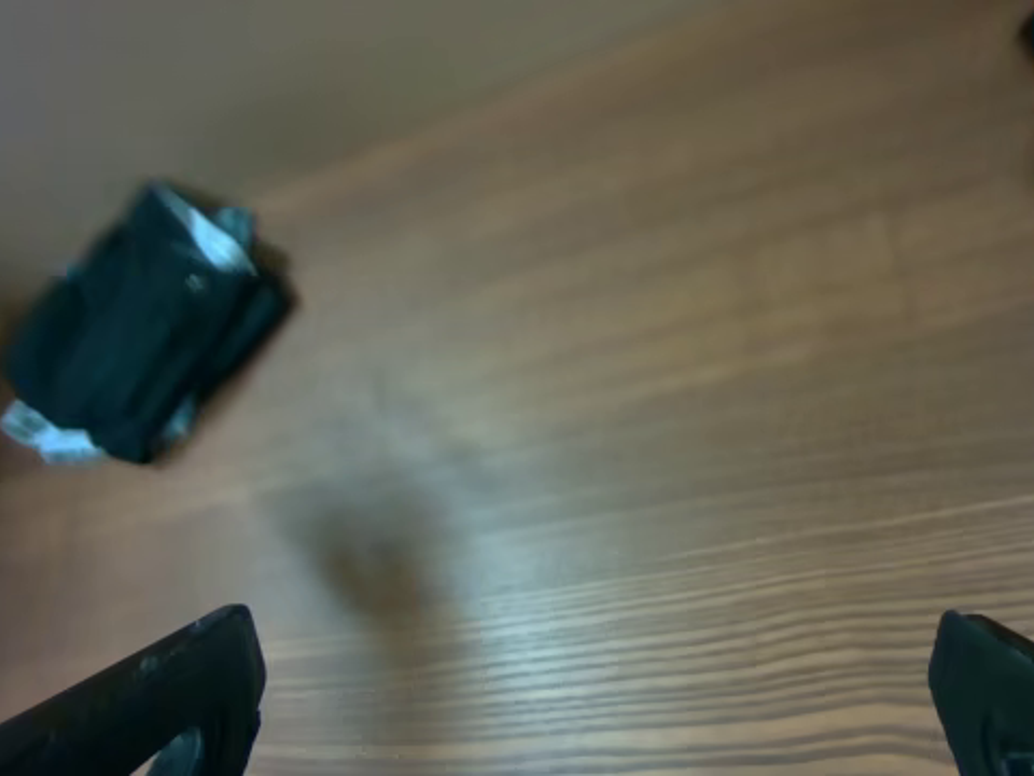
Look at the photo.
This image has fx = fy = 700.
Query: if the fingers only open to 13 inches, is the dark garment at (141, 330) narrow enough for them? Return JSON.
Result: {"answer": true}
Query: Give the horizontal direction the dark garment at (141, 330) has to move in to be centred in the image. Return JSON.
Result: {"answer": "right"}
